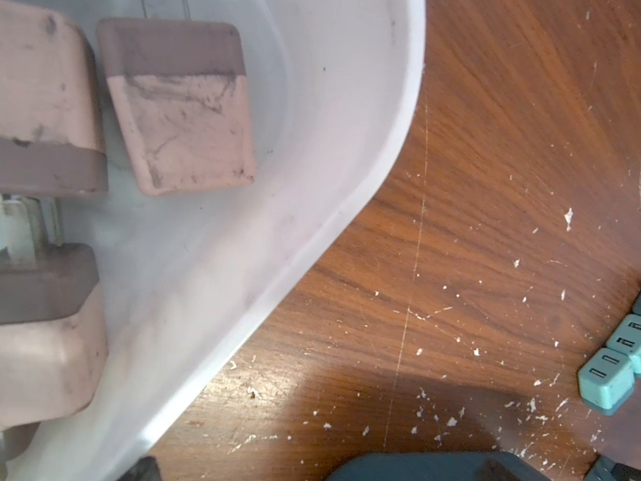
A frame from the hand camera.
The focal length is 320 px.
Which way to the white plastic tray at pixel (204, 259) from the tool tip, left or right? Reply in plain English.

Compared with the jaws, the white plastic tray is off to the left.

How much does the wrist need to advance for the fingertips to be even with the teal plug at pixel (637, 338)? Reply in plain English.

The teal plug at pixel (637, 338) lies ahead of the gripper tips, along the gripper axis, by 178 millimetres.

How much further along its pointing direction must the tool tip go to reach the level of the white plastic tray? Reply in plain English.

The approach-axis offset between the TCP and the white plastic tray is 59 millimetres.

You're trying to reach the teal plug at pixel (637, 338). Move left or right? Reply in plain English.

For alignment with the teal plug at pixel (637, 338), the direction of travel is right.

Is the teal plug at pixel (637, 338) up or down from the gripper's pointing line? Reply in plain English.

In the gripper's own frame, pointing straight at the teal plug at pixel (637, 338) requires the gripper to move down.

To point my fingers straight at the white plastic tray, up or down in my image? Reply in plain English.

Per the wrist feed, pointing the jaws at the white plastic tray needs a move up.

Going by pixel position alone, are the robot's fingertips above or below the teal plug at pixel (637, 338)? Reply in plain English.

The robot's fingertips appear below the teal plug at pixel (637, 338) in the picture.

